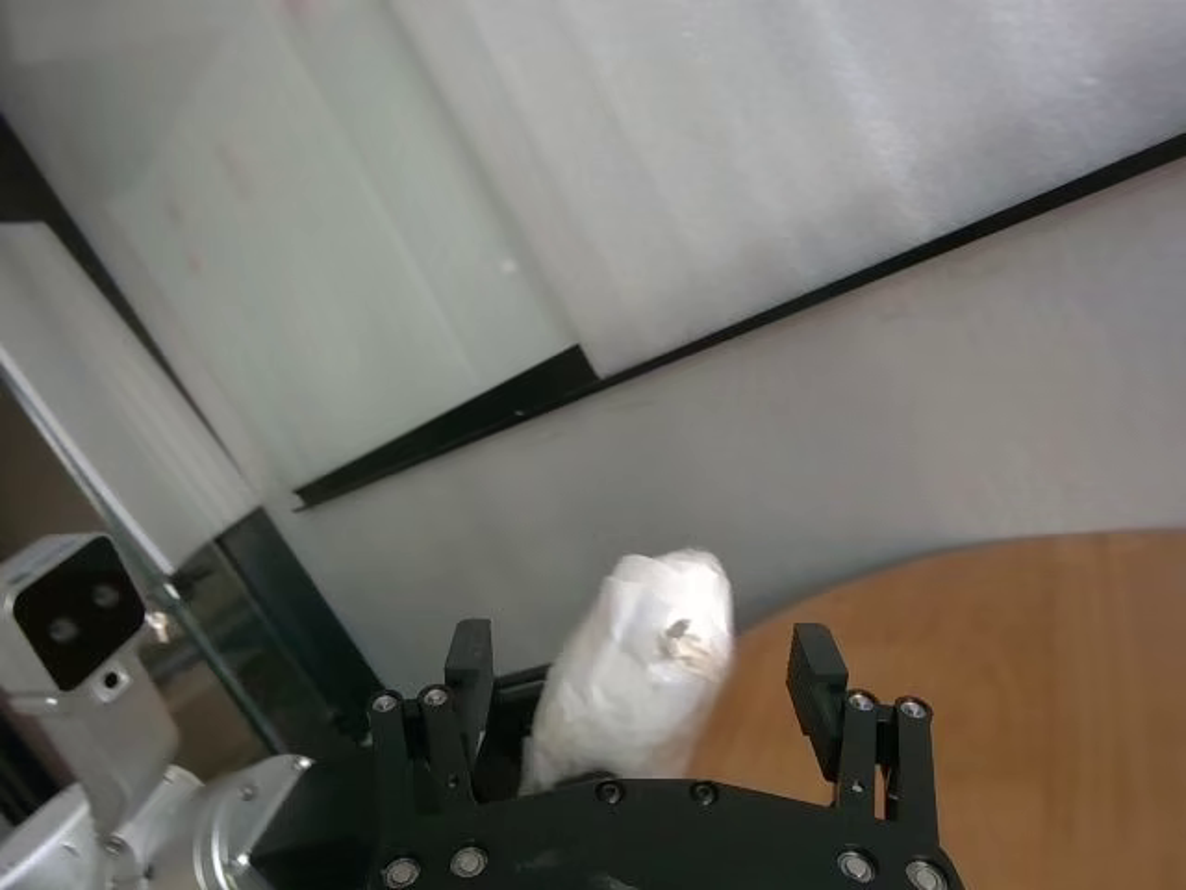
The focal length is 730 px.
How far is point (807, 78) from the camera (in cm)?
48.0
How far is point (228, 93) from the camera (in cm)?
110.4
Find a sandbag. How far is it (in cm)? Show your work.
Pixel: (632, 642)
Endpoints: (595, 770), (695, 549)
Size in pixels = √((695 - 595)² + (770 - 549)²) = 243 px
Actual size ≈ 6.7 cm
Depth = focal length · actual size / size in pixels = 730 · 6.7 / 243 = 20.1 cm
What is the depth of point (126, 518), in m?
1.369
